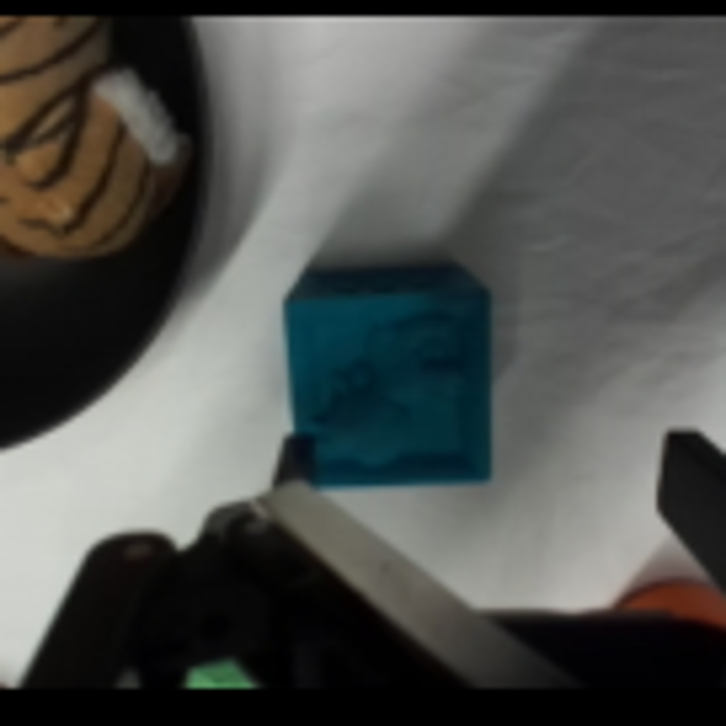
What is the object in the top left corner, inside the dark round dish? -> an orange-brown thing with black stripes
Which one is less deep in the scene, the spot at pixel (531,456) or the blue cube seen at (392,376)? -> the blue cube seen at (392,376)
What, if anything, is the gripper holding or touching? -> It isn't holding anything, though one fingertip appears at the corner of the blue block and may be touching it.
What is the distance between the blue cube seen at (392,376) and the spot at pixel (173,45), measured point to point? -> 10 centimeters
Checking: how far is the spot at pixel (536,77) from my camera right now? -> 21 centimeters
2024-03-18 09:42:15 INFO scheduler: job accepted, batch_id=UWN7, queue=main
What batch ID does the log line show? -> UWN7
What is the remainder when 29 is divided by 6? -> The remainder is 5, because 6 times 4 is 24.
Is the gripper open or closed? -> The gripper is open, with its fingers spread apart.
